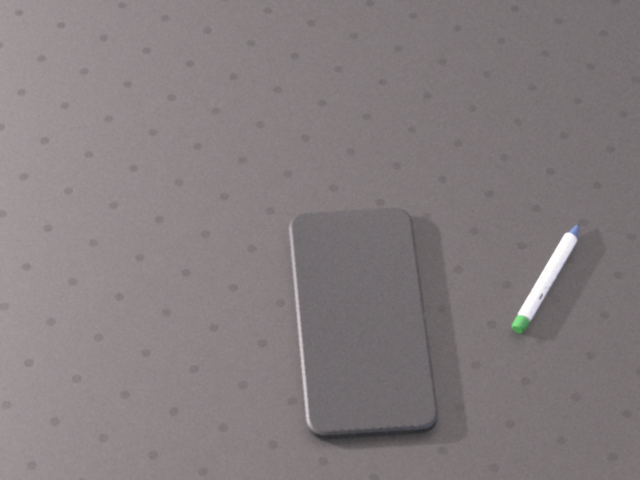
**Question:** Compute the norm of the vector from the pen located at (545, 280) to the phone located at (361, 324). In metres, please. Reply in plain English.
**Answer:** The distance of the pen located at (545, 280) from the phone located at (361, 324) is about 0.12 meters.

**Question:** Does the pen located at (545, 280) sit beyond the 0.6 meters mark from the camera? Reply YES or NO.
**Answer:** YES

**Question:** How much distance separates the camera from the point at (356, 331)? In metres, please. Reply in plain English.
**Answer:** The point at (356, 331) lies at roughly 1.19 meters from the camera.

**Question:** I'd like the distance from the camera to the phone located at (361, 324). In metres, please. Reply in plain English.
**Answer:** The z-distance from the camera to the phone located at (361, 324) is 1.20 meters.

